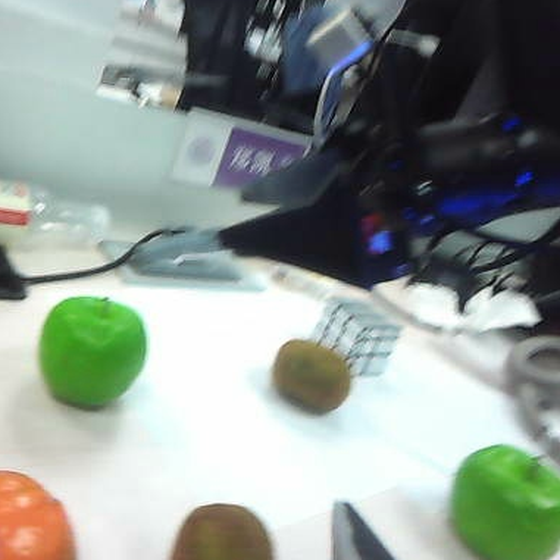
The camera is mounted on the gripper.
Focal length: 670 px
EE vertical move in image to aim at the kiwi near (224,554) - Down.
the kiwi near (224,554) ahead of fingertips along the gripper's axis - 6.3 inches.
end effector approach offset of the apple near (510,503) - 9.8 inches.
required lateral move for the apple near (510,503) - Right.
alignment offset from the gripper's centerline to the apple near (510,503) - 8.0 inches right / 11.6 inches down.
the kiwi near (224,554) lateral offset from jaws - 0.4 inches right.
